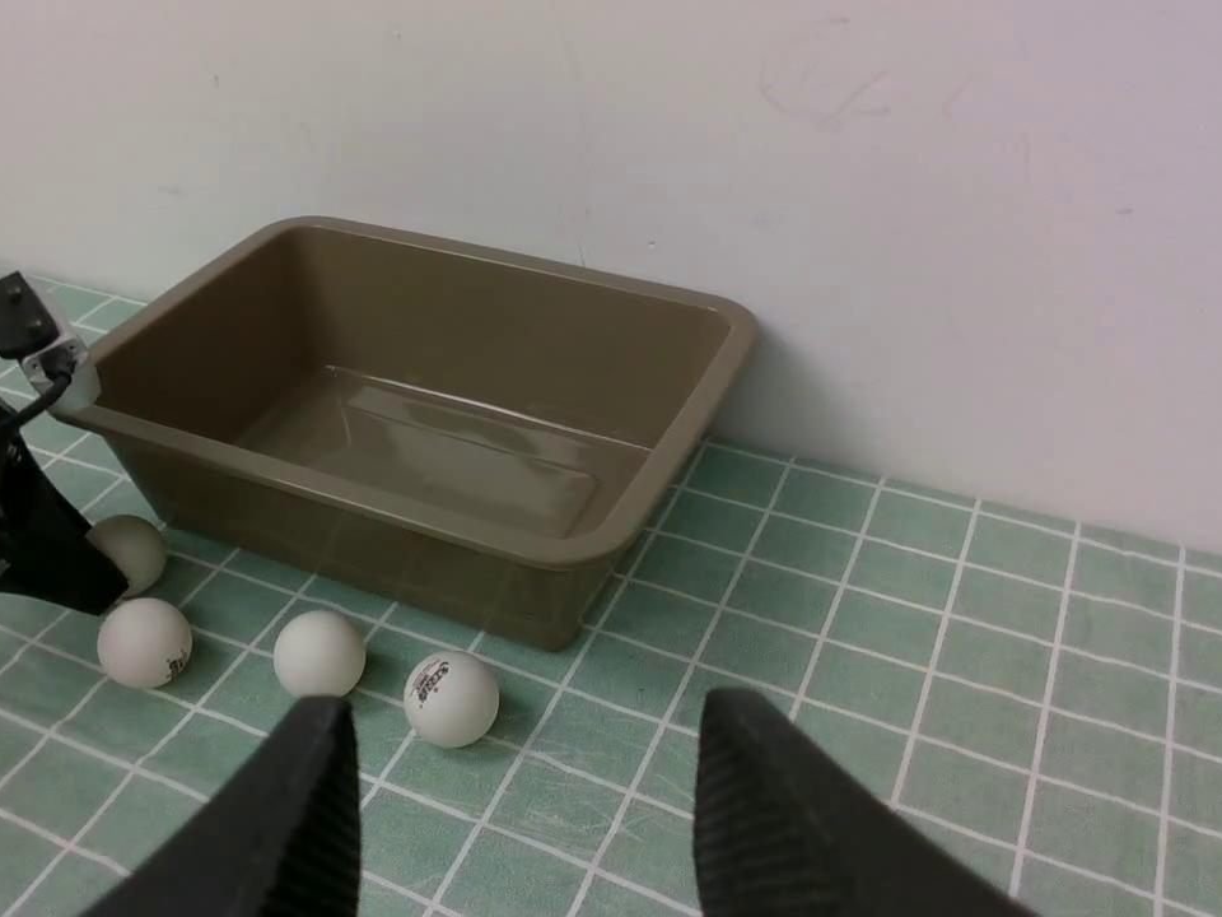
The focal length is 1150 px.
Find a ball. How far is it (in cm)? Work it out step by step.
Position in the image: (448, 698)
Edges: (417, 733), (484, 666)
Span in the image = √((484 - 417)² + (733 - 666)²) = 95 px
Actual span ≈ 3.9 cm
Distance from the camera = focal length · actual span / span in the image = 1150 · 3.9 / 95 = 47.2 cm
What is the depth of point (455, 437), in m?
0.679
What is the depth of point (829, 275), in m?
0.582
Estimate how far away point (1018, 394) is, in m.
0.576
